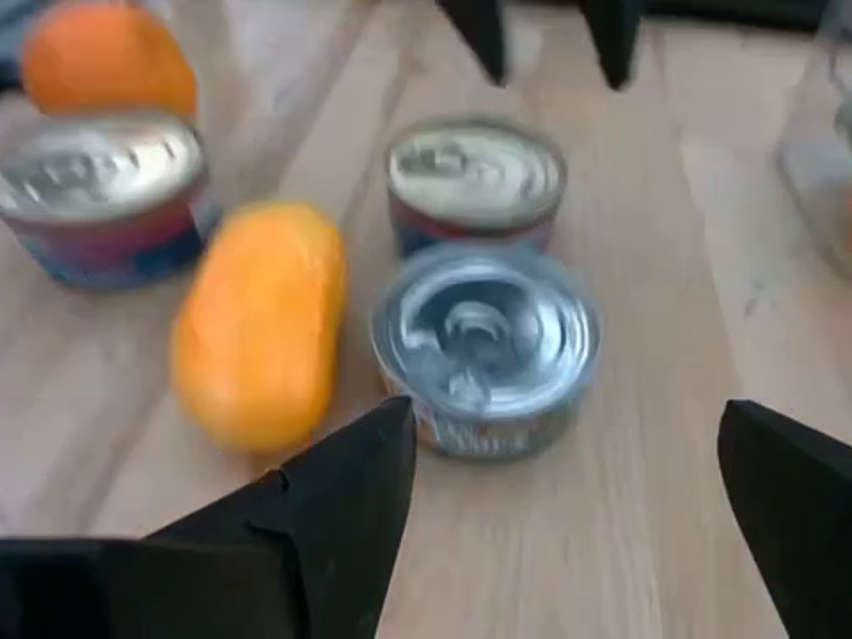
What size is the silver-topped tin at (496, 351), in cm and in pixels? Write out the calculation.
True size: about 7.9 cm
Opposite edges: (374, 345), (595, 357)
Apparent size = sqrt((595 - 374)^2 + (357 - 345)^2) = 221 px
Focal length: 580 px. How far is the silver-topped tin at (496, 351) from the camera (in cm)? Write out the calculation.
Distance from the camera = focal length * true size / apparent size = 580 * 7.9 / 221 = 20.7 cm
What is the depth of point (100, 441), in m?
0.205
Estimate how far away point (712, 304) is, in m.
0.281
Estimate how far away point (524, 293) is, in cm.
22.1
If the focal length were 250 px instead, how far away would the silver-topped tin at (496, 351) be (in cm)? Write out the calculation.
Distance from the camera = focal length * true size / apparent size = 250 * 7.9 / 221 = 8.9 cm
